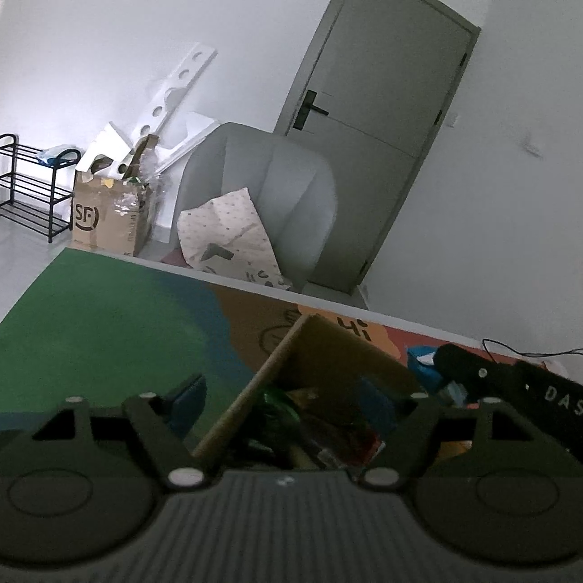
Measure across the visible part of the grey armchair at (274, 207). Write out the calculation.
Real size ≈ 45.5 cm
Edge pixels: (182, 176), (332, 227)
Apparent size = √((332 − 182)² + (227 − 176)²) = 158 px
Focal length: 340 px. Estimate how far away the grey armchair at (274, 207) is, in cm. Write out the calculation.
Depth = focal length × real size / apparent size = 340 × 45.5 / 158 = 97.9 cm
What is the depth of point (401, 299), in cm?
171.8
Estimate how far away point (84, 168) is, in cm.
132.9
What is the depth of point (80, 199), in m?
1.41
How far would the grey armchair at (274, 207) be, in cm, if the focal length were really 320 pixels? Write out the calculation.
Depth = focal length × real size / apparent size = 320 × 45.5 / 158 = 92.2 cm
